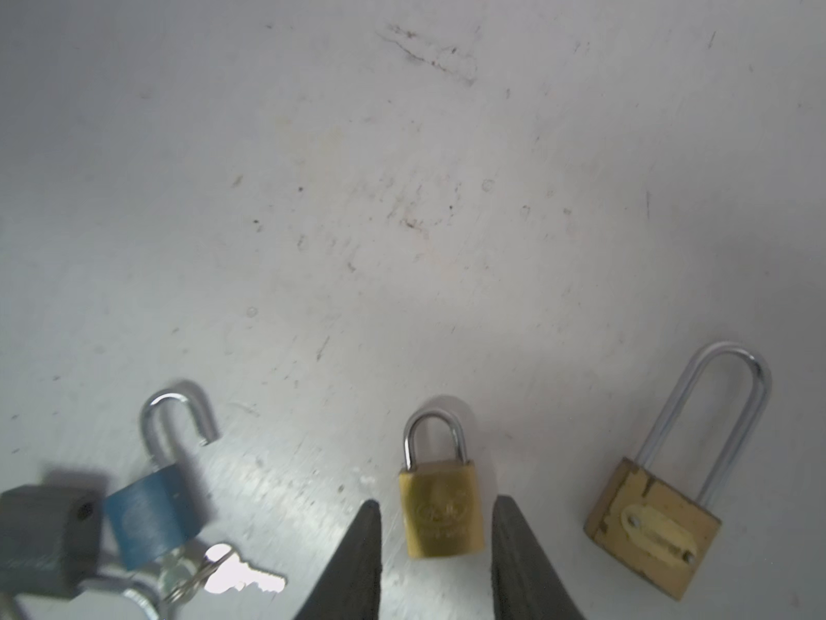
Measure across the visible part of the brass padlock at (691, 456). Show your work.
Actual size ≈ 7.4 cm
Edges: (629, 567), (752, 351)
Size in the image = √((752 − 629)² + (567 − 351)²) = 249 px
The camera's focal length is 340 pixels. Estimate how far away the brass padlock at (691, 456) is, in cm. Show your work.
Depth = focal length × actual size ÷ size in the image = 340 × 7.4 ÷ 249 = 10.1 cm
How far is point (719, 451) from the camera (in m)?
0.11
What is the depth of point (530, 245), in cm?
11.8
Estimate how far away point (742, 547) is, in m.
0.11
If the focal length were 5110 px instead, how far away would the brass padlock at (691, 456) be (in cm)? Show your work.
Depth = focal length × actual size ÷ size in the image = 5110 × 7.4 ÷ 249 = 151.9 cm
